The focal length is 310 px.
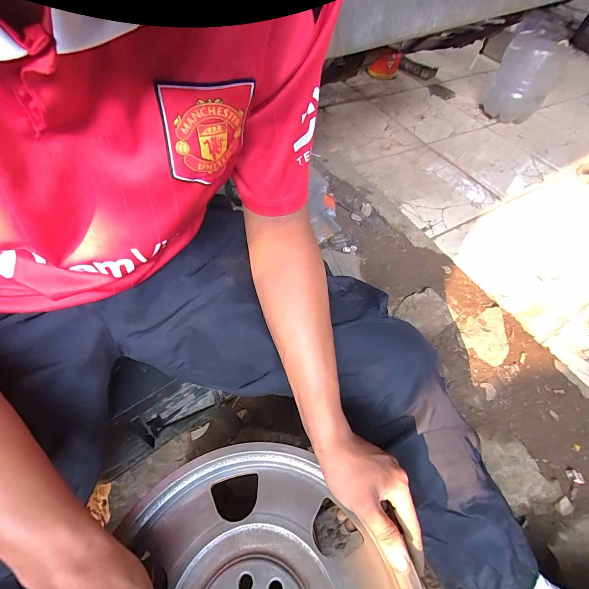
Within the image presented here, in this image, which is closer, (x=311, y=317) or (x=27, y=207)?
(x=27, y=207)

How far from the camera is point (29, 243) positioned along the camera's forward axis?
23.4cm

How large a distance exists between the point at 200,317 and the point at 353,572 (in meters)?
0.31

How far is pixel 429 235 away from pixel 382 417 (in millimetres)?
736

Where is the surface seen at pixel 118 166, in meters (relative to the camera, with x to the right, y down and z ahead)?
(-0.134, -0.098, 0.240)

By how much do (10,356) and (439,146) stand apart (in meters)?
1.43

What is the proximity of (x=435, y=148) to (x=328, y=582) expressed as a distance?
1.38 m

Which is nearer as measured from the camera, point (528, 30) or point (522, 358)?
point (522, 358)

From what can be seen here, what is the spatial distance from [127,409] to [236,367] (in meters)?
0.15

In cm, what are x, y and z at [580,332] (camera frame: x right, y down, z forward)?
(75.0, 9.8, 82.1)

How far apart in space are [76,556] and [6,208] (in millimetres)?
259

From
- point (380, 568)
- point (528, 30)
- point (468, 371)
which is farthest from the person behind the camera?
point (528, 30)

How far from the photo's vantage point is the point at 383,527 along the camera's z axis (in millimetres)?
294

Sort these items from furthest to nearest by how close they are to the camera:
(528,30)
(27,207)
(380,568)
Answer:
(528,30) → (380,568) → (27,207)

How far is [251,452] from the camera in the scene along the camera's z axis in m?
0.35

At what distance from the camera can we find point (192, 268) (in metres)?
0.39

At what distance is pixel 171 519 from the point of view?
33.4 centimetres

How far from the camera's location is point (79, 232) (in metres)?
0.26

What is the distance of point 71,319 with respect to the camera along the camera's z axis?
339 mm

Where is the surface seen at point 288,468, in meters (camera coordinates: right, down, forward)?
(-0.007, 0.201, 0.362)

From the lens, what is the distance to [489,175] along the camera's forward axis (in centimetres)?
116.5

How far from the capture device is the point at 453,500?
42.6 cm

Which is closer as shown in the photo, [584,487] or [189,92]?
[189,92]
